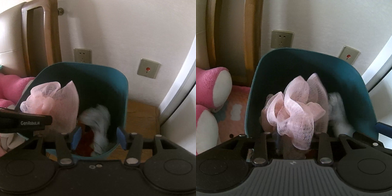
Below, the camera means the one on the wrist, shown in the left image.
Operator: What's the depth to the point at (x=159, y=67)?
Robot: That's 401 mm.
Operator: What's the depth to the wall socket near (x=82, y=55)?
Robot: That's 460 mm.
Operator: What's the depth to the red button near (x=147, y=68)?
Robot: That's 425 mm.
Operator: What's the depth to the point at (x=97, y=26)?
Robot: That's 351 mm.
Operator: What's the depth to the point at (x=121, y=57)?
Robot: That's 424 mm.
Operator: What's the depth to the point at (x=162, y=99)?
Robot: That's 510 mm.
